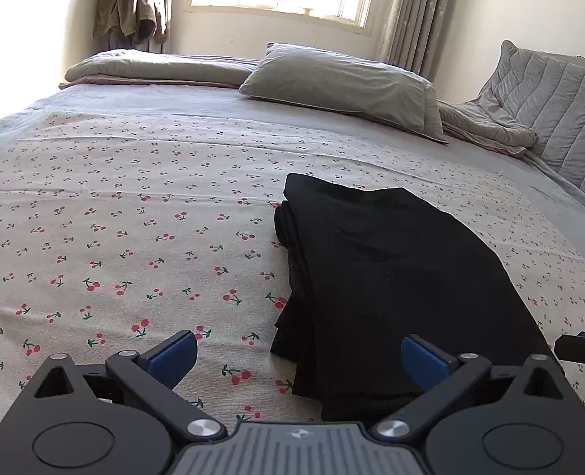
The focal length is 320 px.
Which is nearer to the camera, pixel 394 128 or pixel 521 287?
pixel 521 287

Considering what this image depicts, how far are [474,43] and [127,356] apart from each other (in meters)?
2.590

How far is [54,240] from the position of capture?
261 mm

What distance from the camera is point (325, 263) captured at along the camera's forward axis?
0.714 ft

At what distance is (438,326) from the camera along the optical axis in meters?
0.206

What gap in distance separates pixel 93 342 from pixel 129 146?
0.386 m

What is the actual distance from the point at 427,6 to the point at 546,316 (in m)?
2.628

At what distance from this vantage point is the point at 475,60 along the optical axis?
1730mm

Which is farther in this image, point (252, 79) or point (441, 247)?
point (252, 79)

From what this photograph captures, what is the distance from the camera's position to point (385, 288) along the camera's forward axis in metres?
0.228

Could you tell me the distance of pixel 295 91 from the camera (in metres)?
0.897

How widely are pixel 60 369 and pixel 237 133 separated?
574mm

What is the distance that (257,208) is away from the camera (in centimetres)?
36.0

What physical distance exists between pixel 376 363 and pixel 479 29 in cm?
252.1

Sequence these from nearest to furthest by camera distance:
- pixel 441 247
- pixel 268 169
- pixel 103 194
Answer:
pixel 441 247 → pixel 103 194 → pixel 268 169

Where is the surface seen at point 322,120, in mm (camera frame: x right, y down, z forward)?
(76, -302, 788)

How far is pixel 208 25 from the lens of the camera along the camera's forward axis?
2027 millimetres

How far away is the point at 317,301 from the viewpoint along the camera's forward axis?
0.185 meters

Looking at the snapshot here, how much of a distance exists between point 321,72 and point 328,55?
12.8cm

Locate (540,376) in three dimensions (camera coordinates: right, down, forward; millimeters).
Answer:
(73, 39, 66)

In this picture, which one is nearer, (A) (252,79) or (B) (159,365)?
(B) (159,365)

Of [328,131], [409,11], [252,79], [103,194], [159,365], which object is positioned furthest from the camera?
[409,11]

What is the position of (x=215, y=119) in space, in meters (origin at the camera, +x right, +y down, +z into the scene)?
(-0.164, -0.255, 0.644)
